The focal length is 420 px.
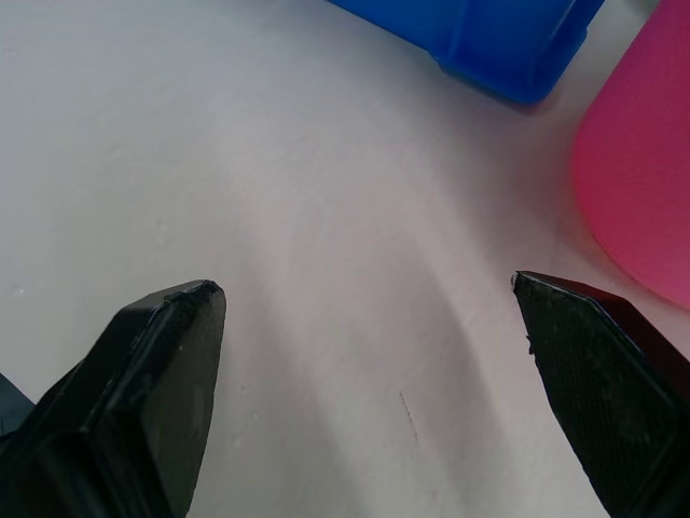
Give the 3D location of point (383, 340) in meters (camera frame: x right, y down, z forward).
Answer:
(0.011, 0.026, 0.128)

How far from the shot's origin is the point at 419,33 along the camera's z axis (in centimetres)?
17.4

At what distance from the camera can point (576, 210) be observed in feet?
0.49

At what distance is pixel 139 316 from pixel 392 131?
0.408 ft

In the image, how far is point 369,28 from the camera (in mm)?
180

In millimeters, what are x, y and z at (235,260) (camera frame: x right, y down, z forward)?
(-36, 2, 138)

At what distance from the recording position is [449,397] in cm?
12.2

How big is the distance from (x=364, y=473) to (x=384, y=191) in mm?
92

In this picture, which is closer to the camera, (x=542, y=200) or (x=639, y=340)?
(x=639, y=340)

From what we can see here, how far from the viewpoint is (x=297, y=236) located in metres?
0.14

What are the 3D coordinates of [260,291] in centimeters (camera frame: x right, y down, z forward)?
(-2.7, 1.1, 13.3)

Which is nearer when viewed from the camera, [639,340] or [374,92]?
[639,340]

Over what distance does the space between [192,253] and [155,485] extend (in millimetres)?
88

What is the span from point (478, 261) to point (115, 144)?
0.14 m

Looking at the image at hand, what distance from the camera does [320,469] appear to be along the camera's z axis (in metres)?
0.11

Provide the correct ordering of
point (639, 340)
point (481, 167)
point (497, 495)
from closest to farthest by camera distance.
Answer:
point (639, 340) < point (497, 495) < point (481, 167)

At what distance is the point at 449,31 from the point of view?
6.47 inches

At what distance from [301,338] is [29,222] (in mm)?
100

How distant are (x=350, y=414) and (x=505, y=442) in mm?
44

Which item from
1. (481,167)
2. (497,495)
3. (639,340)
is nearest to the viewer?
(639,340)

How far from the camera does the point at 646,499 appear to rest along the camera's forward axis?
2.31 inches

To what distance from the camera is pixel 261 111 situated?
0.17 meters

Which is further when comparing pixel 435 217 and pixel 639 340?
pixel 435 217
